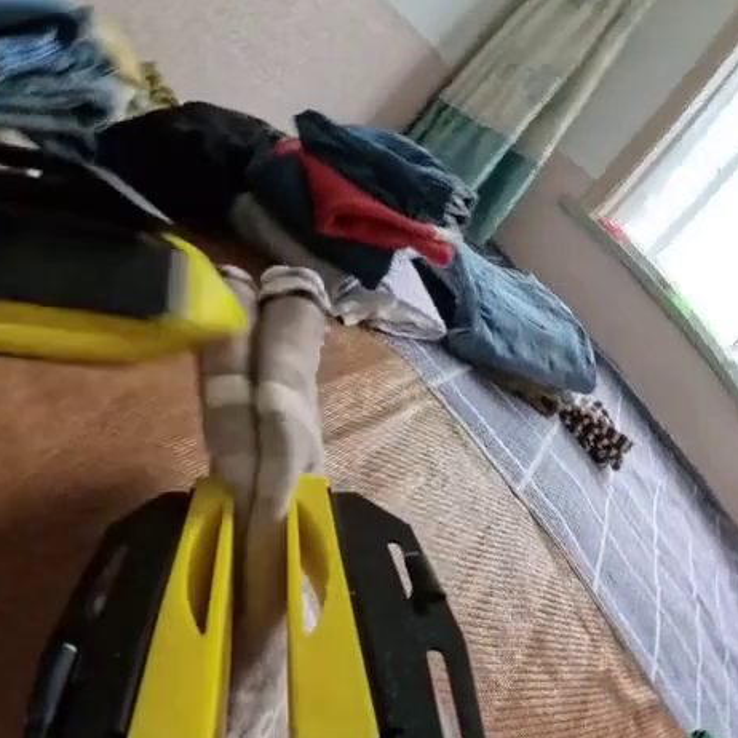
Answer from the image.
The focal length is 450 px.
pixel 363,352 distance from lens = 62.0 centimetres
farther from viewpoint pixel 424,417 vs pixel 489,673 = pixel 424,417
nearer item, pixel 486,377 vs pixel 634,705 = pixel 634,705
distance between pixel 489,673 and pixel 114,380 = 43.1 centimetres
